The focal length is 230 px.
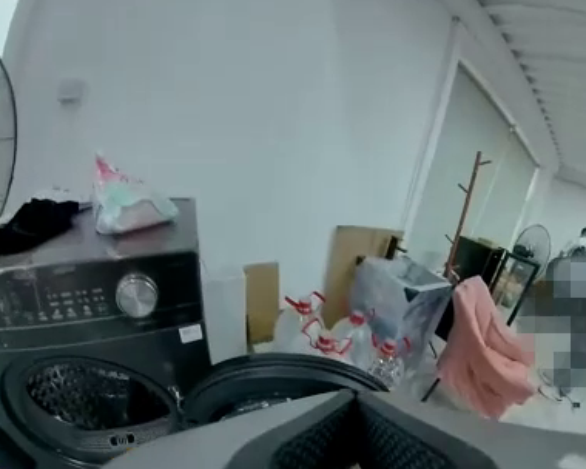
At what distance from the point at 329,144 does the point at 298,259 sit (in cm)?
63.2

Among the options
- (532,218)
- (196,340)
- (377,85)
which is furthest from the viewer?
(532,218)

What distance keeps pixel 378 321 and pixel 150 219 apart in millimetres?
1228

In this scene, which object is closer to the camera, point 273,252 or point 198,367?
point 198,367

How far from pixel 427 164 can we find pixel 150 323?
1733 millimetres

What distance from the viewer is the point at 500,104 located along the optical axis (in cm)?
174.9

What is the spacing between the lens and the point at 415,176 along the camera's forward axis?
1476mm

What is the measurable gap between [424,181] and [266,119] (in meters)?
1.15

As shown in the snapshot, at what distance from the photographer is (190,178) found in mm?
995

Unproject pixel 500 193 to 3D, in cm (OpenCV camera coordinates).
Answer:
(261.7, -67.3, 230.6)

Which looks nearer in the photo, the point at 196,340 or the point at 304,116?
the point at 196,340

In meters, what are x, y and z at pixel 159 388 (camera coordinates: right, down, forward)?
(-0.276, 0.277, 0.380)

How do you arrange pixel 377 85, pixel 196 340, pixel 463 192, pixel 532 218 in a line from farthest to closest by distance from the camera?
pixel 532 218
pixel 463 192
pixel 377 85
pixel 196 340

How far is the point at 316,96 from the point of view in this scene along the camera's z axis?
1080 millimetres

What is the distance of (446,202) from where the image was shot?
1849mm

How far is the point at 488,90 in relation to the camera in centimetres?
163.1

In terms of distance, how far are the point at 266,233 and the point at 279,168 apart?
1.039ft

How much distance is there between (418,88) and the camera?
50.05 inches

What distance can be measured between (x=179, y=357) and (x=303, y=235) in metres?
0.95

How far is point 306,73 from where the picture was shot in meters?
1.02

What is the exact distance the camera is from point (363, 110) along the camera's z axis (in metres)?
1.19

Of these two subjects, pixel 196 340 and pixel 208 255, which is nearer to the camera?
pixel 196 340

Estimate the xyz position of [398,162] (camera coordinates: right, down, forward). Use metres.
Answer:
(0.647, -0.482, 1.386)
